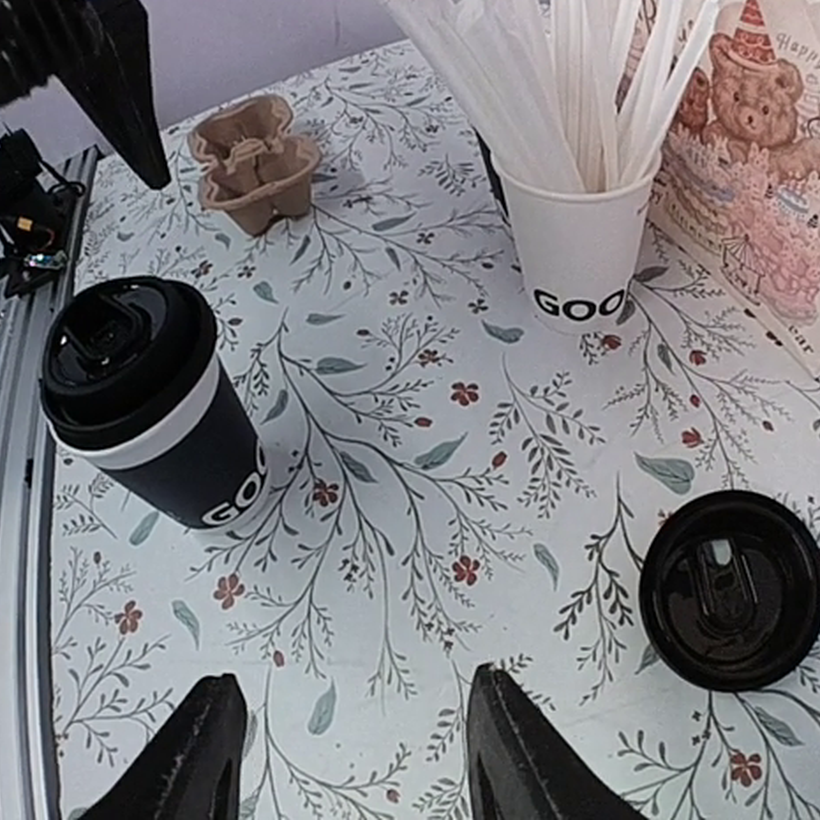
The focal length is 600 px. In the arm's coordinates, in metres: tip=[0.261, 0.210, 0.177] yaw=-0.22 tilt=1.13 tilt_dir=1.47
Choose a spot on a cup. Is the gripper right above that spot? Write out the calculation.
Cup: at (141, 401)
Where the gripper would land: (451, 756)
Error right in the image ≈ -0.097 m
Error up in the image ≈ 0.127 m
Image right, in the arm's axes = (cos(yaw), sin(yaw)) = (cos(-0.22), sin(-0.22)) = (0.976, -0.218)
Image up, in the arm's axes = (-sin(yaw), cos(yaw)) = (0.218, 0.976)
Move = error right · image right + error up · image up = -0.097 · (0.976, -0.218) + 0.127 · (0.218, 0.976) = (-0.067, 0.145) m
Target = tip + move = (0.261, 0.210) + (-0.067, 0.145) = (0.194, 0.355) m
Distance to move = √((-0.067)² + 0.145²) = 0.160 m
Lined up (within 0.02 m)? 0.160 ≥ 0.02, so no
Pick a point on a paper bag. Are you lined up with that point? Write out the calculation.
Paper bag: at (782, 180)
Where the gripper would land: (451, 756)
Error right in the image ≈ 0.209 m
Error up in the image ≈ 0.203 m
Image right, in the arm's axes = (cos(yaw), sin(yaw)) = (cos(-0.22), sin(-0.22)) = (0.976, -0.218)
Image up, in the arm's axes = (-sin(yaw), cos(yaw)) = (0.218, 0.976)
Move = error right · image right + error up · image up = 0.209 · (0.976, -0.218) + 0.203 · (0.218, 0.976) = (0.248, 0.153) m
Target = tip + move = (0.261, 0.210) + (0.248, 0.153) = (0.509, 0.363) m
Distance to move = √(0.248² + 0.153²) = 0.291 m
Lined up (within 0.02 m)? 0.291 ≥ 0.02, so no
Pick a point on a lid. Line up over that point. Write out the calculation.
Lid: at (734, 572)
Where the gripper would land: (451, 756)
Error right in the image ≈ 0.139 m
Error up in the image ≈ 0.057 m
Image right, in the arm's axes = (cos(yaw), sin(yaw)) = (cos(-0.22), sin(-0.22)) = (0.976, -0.218)
Image up, in the arm's axes = (-sin(yaw), cos(yaw)) = (0.218, 0.976)
Move = error right · image right + error up · image up = 0.139 · (0.976, -0.218) + 0.057 · (0.218, 0.976) = (0.148, 0.025) m
Target = tip + move = (0.261, 0.210) + (0.148, 0.025) = (0.409, 0.235) m
Distance to move = √(0.148² + 0.025²) = 0.150 m
Lined up before the move (within 0.02 m)? 0.150 ≥ 0.02, so no
